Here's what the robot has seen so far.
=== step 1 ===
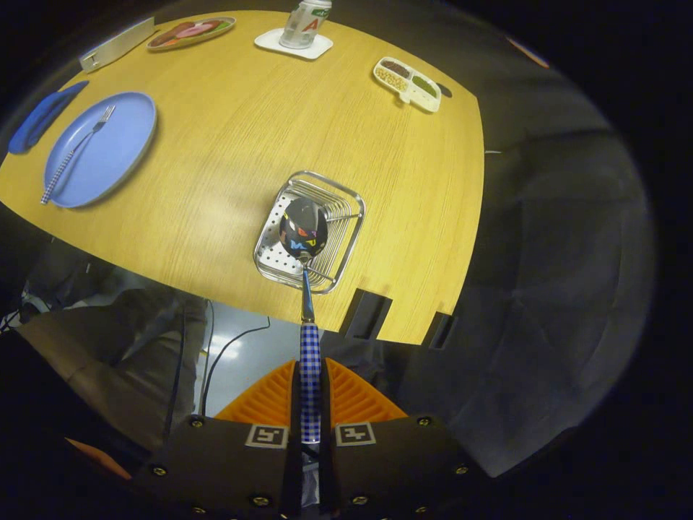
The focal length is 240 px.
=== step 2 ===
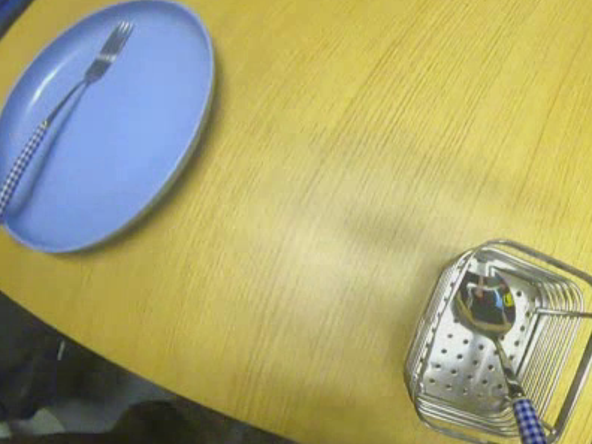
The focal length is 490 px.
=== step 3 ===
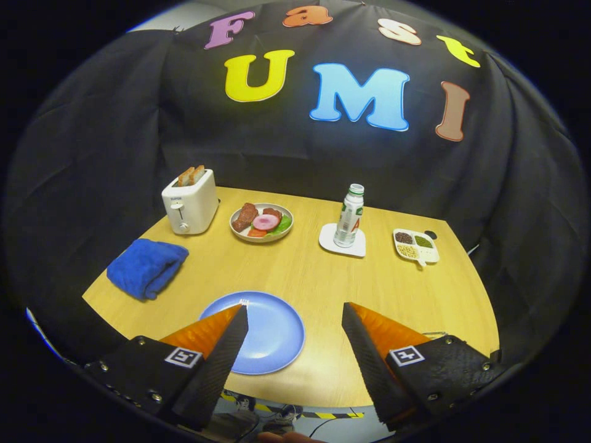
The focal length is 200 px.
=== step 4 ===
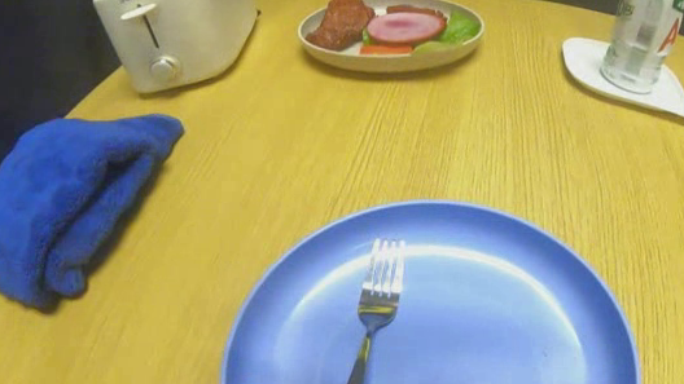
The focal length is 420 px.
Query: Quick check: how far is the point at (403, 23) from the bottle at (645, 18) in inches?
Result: Looks like 9.9 inches.
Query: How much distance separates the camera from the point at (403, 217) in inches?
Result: I'd say 9.4 inches.
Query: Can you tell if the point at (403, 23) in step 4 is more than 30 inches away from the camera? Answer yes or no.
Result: no
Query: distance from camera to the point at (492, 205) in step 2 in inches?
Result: Depth: 12.3 inches.
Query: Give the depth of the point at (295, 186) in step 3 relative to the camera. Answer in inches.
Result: It's about 31.5 inches away.
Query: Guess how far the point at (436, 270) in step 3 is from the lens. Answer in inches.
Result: It's about 18.1 inches away.
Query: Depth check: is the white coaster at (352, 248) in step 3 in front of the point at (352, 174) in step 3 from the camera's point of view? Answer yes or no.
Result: yes
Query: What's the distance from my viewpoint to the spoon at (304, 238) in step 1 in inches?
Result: 7.5 inches from the camera.
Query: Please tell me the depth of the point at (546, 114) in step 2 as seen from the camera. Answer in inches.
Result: 12.4 inches, roughly.
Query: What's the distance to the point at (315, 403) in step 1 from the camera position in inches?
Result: That's 4.0 inches.
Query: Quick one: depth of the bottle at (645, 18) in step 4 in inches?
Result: The camera is 11.2 inches from the bottle at (645, 18) in step 4.
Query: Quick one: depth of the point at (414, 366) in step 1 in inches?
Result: Depth: 26.7 inches.
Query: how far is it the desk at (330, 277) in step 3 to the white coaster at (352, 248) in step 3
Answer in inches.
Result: roughly 5.2 inches
